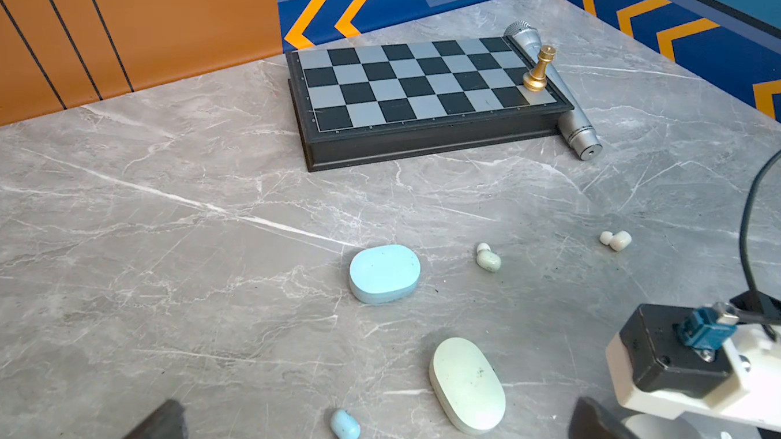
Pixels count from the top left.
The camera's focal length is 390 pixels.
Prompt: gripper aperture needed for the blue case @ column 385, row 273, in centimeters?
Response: ~5.9 centimetres

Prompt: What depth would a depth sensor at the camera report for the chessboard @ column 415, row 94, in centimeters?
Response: ~44.8 centimetres

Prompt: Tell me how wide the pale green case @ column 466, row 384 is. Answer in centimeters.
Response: ~4.3 centimetres

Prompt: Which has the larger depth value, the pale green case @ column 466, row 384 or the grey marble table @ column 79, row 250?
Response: the grey marble table

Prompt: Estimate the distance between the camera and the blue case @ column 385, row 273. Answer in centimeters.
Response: ~31.5 centimetres

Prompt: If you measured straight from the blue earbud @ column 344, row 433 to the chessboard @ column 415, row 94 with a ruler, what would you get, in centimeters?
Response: ~32.7 centimetres

